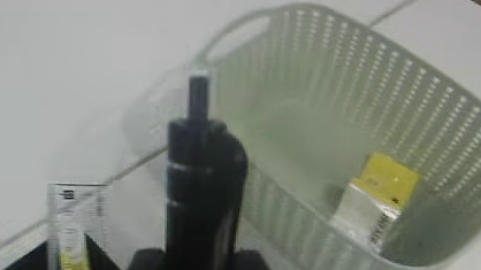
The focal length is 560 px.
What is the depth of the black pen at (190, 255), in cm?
11.4
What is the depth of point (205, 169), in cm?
10.5
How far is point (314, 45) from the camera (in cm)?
46.2
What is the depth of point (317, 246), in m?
0.348
